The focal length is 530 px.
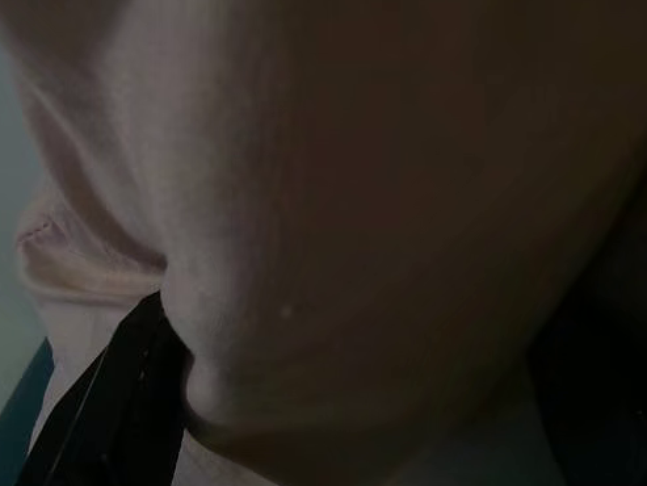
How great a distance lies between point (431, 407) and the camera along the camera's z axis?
9.1 centimetres

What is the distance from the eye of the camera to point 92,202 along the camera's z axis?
0.09 m

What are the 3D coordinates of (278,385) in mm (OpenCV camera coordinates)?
(-6, 20, 75)

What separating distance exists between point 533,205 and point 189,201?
1.70 inches

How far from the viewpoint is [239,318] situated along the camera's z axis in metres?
0.06

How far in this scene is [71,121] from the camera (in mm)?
66

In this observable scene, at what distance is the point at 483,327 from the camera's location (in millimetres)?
83

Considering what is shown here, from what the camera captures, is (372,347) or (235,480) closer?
(372,347)

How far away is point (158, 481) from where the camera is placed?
8.1 centimetres

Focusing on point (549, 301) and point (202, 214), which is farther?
point (549, 301)

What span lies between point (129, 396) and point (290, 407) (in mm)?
23

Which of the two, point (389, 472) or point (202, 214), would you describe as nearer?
point (202, 214)

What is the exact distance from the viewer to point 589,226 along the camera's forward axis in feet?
0.26

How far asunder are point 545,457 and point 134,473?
70 millimetres

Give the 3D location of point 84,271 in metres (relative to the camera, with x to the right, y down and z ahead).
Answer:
(-0.056, 0.007, 0.125)

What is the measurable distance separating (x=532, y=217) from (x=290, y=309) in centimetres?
3.4

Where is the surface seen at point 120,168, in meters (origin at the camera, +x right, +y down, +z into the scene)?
(-0.027, -0.010, 0.070)

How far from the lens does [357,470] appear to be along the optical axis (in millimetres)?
96

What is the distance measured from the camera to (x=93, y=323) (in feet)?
0.43
